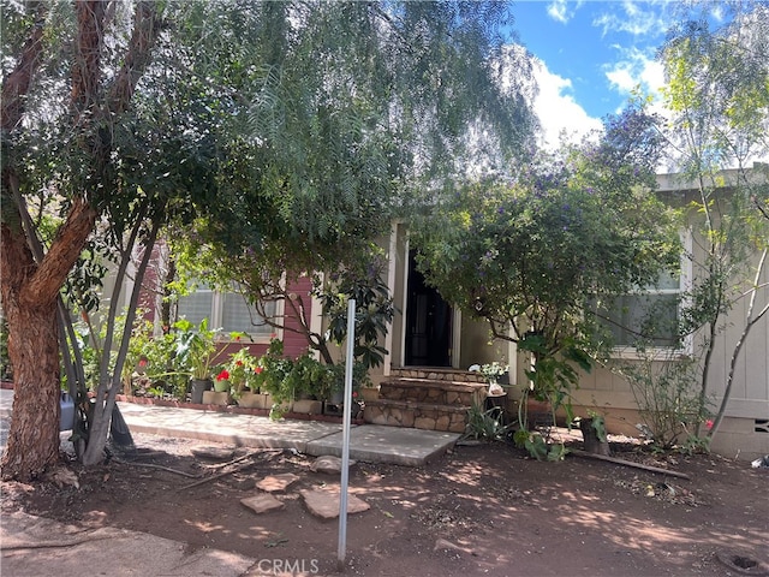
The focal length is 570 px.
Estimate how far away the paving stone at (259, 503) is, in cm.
450.4
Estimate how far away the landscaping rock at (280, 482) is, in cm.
512.5
